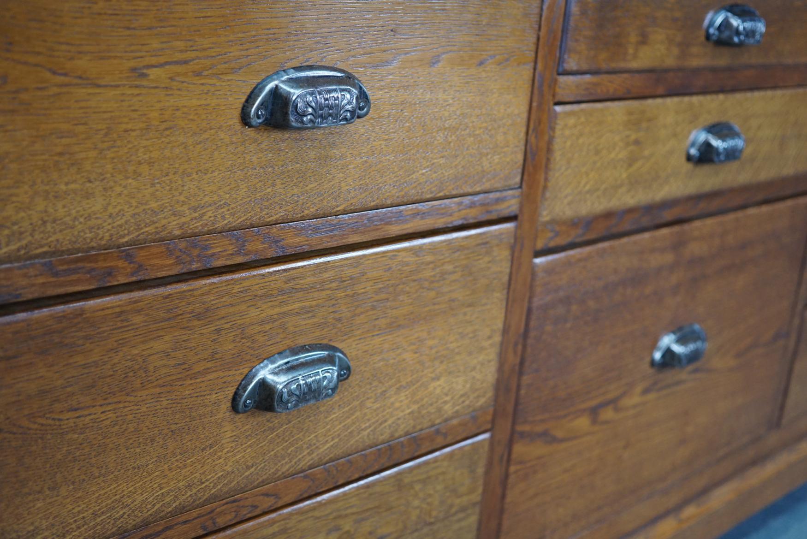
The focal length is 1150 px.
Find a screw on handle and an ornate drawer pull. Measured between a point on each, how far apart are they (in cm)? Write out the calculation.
Screw on handle: pixel (292, 379), depth ≈ 70.2 cm
Ornate drawer pull: pixel (306, 99), depth ≈ 65.1 cm
Difference in the image plane ≈ 16.4 cm
Depth difference = 70.2 - 65.1 = 5.1 cm
Total distance = √(difference in the image plane² + depth difference²) = √(16.4² + 5.1²) = 17.2 cm
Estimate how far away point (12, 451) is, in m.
0.624
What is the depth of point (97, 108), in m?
0.604
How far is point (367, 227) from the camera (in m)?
0.722
